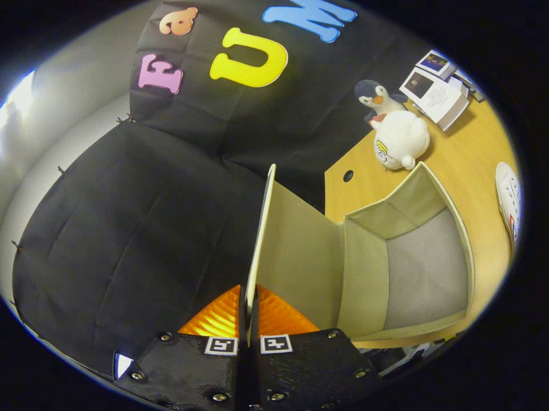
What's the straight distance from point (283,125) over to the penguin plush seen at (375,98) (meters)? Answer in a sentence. The 3D distance between point (283,125) and the penguin plush seen at (375,98) comes to 0.51 meters.
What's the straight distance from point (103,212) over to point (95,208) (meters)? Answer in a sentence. The 3D distance between point (103,212) and point (95,208) comes to 0.05 meters.
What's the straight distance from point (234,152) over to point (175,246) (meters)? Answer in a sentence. The 3D distance between point (234,152) and point (175,246) comes to 0.68 meters.
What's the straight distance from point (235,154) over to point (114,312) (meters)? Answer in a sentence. The 3D distance between point (235,154) and point (114,312) comes to 1.12 meters.
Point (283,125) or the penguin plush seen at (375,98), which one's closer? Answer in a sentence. Of the penguin plush seen at (375,98) and point (283,125), the one in front from the camera's view is the penguin plush seen at (375,98).
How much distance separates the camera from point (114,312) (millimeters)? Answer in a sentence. From the lens, point (114,312) is about 408 millimeters away.
